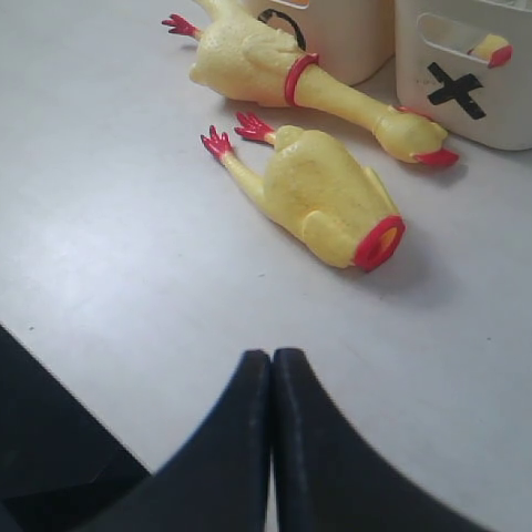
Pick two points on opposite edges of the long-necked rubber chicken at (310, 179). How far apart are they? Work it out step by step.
Actual size ≈ 8.2 cm
Edges: (275, 221), (342, 144)
Apparent size = √((342 - 275)² + (221 - 144)²) = 102 px
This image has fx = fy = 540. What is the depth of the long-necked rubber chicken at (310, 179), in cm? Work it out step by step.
Depth = focal length × actual size / apparent size = 540 × 8.2 / 102 = 43.4 cm
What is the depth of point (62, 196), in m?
0.533
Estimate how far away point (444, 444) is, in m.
0.352
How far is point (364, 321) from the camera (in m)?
0.410
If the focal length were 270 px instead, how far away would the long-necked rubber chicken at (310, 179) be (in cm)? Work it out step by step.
Depth = focal length × actual size / apparent size = 270 × 8.2 / 102 = 21.7 cm
